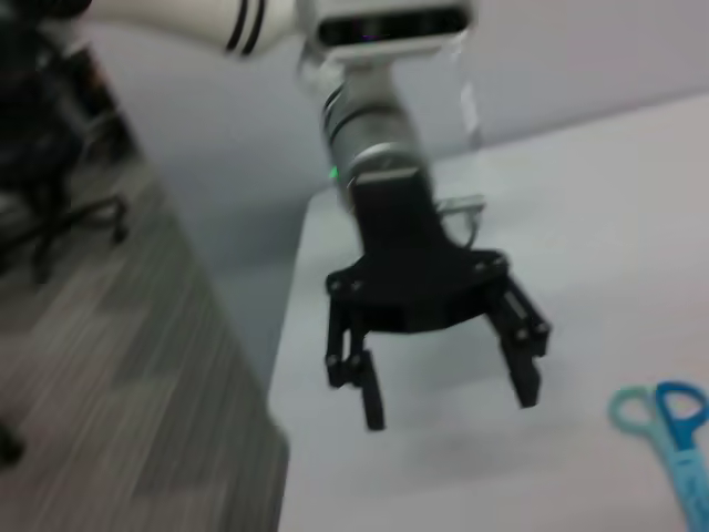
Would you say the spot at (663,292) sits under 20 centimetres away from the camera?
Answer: No.
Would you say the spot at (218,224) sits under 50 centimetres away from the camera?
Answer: No.
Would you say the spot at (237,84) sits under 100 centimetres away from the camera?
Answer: Yes.
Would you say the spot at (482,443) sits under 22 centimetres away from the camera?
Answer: No.
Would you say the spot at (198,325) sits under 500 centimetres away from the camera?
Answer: Yes.
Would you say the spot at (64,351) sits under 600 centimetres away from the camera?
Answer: Yes.
